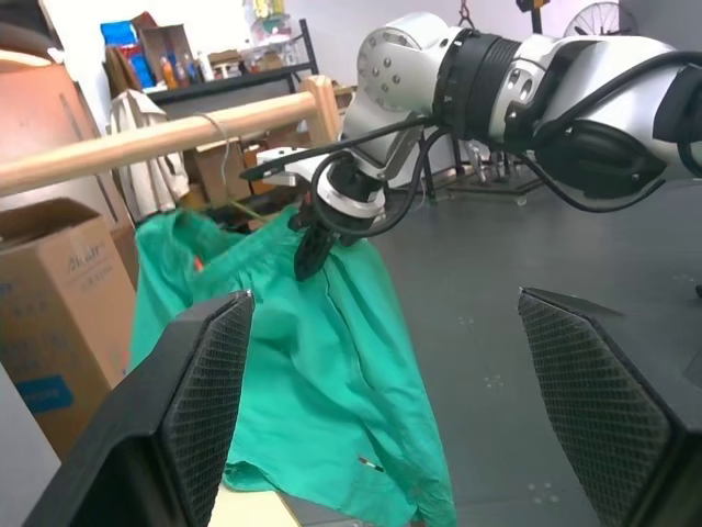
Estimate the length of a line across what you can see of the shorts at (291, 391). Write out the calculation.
Physical size ≈ 25.0 cm
Opposite edges: (291, 205), (291, 495)
Size in pixels = 495 − 205 = 290 px
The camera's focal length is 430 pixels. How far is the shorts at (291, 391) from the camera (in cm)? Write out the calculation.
Depth = focal length × physical size ÷ size in pixels = 430 × 25.0 ÷ 290 = 37.1 cm
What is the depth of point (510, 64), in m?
0.261
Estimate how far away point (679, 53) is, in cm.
21.5
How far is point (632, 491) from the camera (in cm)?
6.6
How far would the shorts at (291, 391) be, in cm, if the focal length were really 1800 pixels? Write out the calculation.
Depth = focal length × physical size ÷ size in pixels = 1800 × 25.0 ÷ 290 = 155.2 cm
